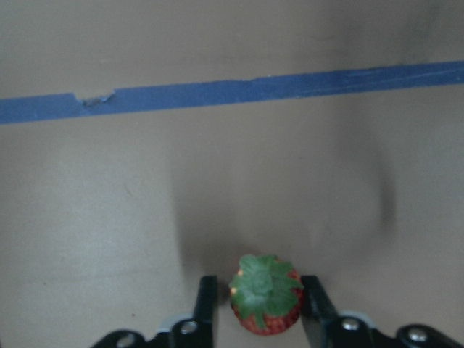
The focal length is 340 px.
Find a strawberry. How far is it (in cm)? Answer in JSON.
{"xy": [266, 288], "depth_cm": 13.4}
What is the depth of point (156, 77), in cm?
13.9
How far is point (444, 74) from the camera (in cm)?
14.9
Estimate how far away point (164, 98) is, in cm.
14.1
